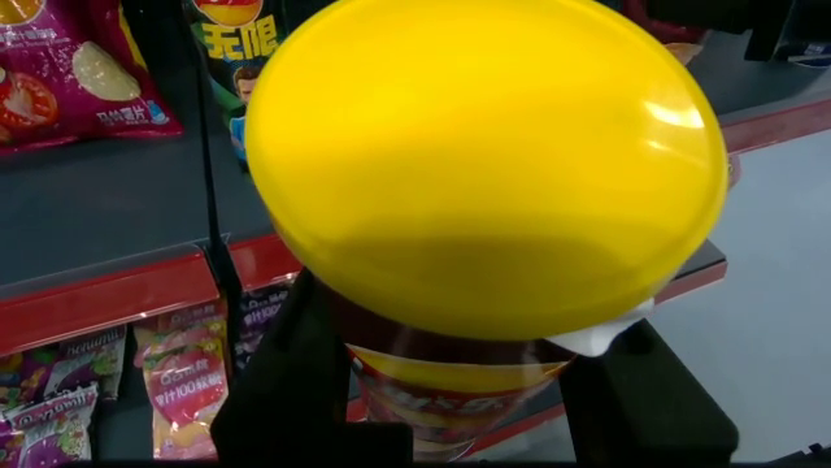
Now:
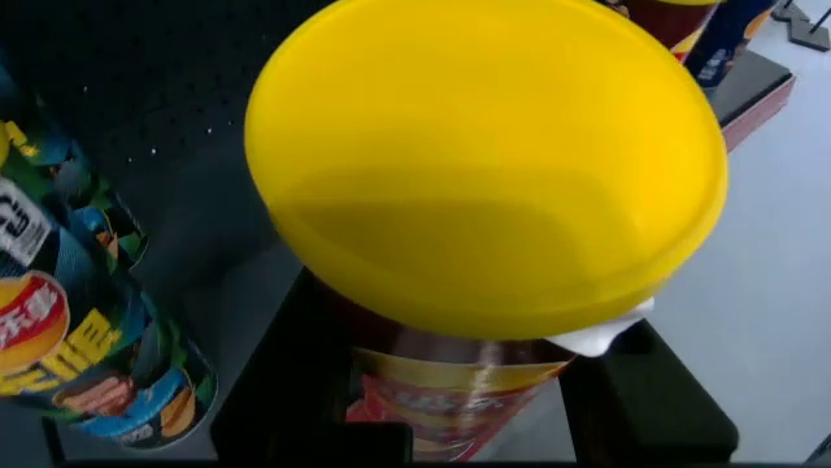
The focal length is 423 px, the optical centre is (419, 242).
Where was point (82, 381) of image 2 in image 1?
[253, 65]
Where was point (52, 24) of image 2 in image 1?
out of view
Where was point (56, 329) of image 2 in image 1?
[254, 9]
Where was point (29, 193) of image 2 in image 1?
out of view
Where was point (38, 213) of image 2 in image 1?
out of view
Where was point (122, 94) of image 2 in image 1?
out of view
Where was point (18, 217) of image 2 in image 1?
out of view
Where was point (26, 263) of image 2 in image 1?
out of view
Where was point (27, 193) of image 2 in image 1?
out of view
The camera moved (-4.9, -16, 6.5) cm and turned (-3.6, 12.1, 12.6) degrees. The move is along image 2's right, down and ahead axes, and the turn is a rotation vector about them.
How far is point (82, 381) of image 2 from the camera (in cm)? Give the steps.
In image 1: (253, 65)
Lens distortion: small
Without the rotation = (253, 65) rotated by (3.6, -12.1, -12.6) degrees = (87, 66)
Disparity in y = 66 - 381 = -315 px
Pixels from centre = 66 - 242 = -176 px
Depth = (focal length × move down - pixels from centre × move ahead) / disparity = (423 × (-16) - (-176) × 6.5) / (-315) = (-6768 - (-1144)) / (-315) = -5624 / (-315) = 17.9 cm
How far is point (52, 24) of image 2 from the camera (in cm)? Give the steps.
In image 1: out of view, so can't triangulate
Depth by eye ≈ 30.2 cm
